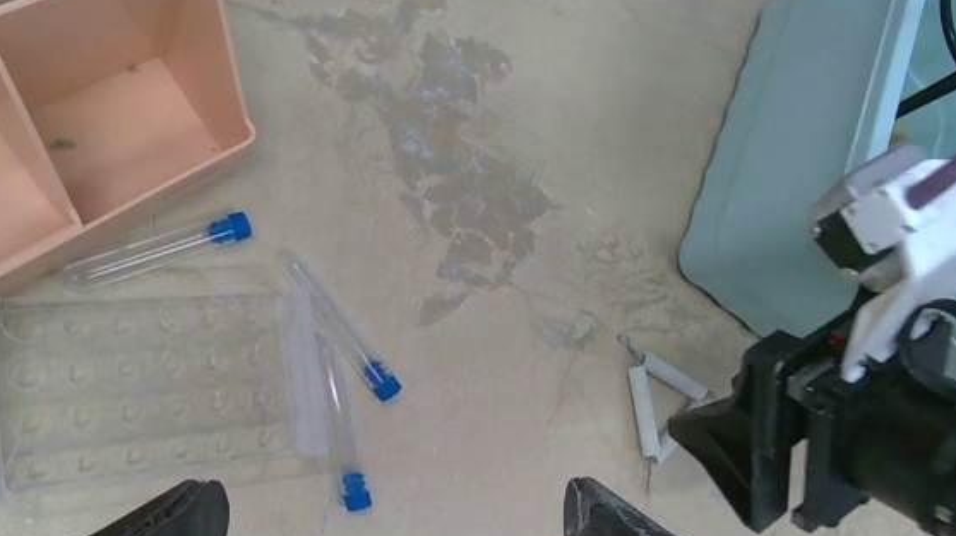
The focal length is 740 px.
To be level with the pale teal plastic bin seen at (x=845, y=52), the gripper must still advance three hundred thirty millimetres.
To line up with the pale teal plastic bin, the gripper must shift right.
